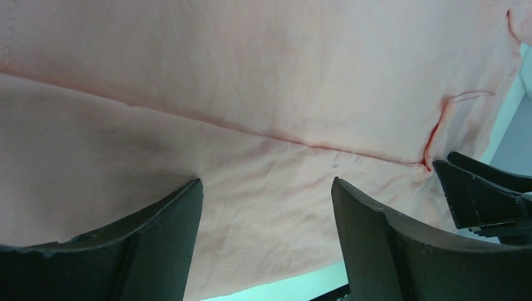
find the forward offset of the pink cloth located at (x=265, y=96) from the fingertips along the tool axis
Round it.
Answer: 5 cm.
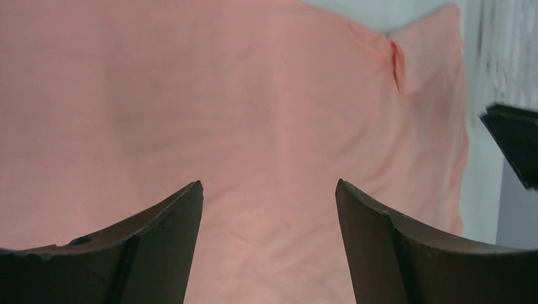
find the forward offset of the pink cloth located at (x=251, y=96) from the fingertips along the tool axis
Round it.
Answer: 13 cm.
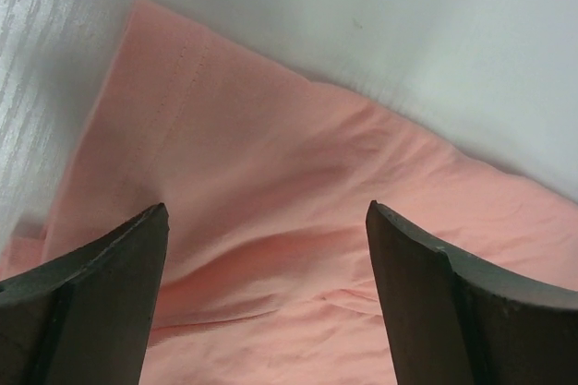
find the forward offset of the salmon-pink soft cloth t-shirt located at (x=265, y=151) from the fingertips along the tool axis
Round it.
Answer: 3 cm.
